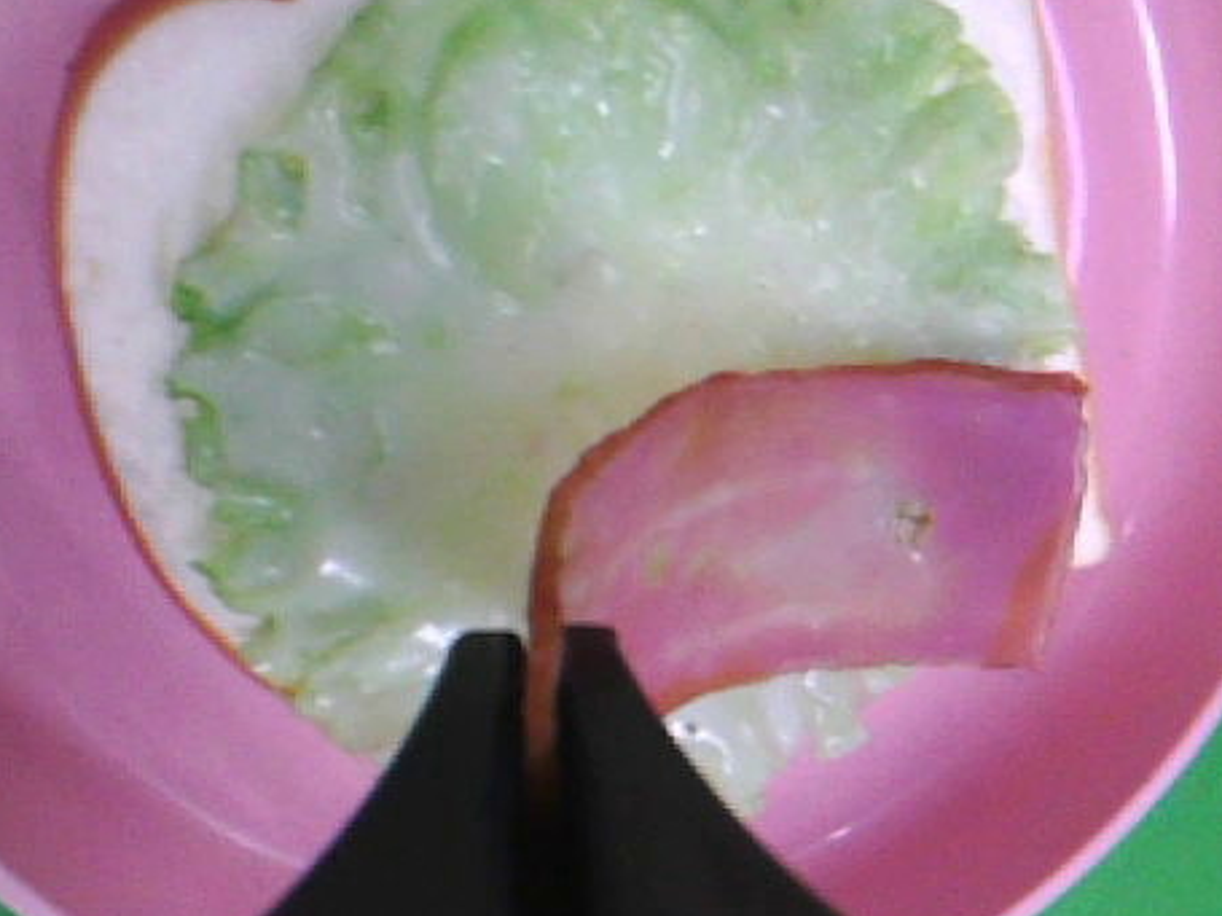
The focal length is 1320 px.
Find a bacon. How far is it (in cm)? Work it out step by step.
Location: (807, 517)
Edges: (799, 372), (818, 664)
Apparent size = √((818 - 799)² + (664 - 372)²) = 293 px
Real size ≈ 3.7 cm
Depth = focal length × real size / apparent size = 1320 × 3.7 / 293 = 16.7 cm
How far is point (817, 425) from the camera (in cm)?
16.0
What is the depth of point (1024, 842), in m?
0.19
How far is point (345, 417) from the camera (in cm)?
15.7
